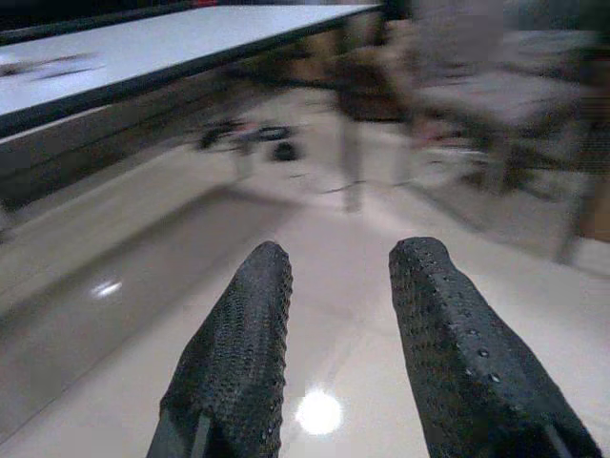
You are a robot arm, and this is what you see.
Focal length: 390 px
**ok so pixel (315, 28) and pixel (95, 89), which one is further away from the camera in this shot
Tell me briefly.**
Pixel (315, 28) is more distant.

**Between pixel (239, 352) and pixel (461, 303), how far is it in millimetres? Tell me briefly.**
It's about 38 mm.

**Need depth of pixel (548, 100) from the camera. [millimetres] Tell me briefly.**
1070 mm from the camera.

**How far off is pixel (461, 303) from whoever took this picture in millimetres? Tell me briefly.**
Around 67 mm.

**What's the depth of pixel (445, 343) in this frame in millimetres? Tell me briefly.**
The camera is 64 mm from pixel (445, 343).

